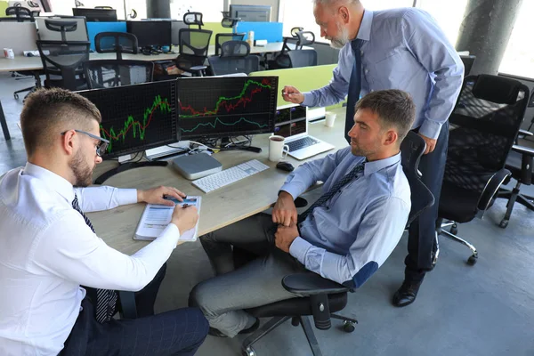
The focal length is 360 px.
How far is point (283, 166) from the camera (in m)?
2.000
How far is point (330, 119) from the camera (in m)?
2.725
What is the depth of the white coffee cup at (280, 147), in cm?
208.6
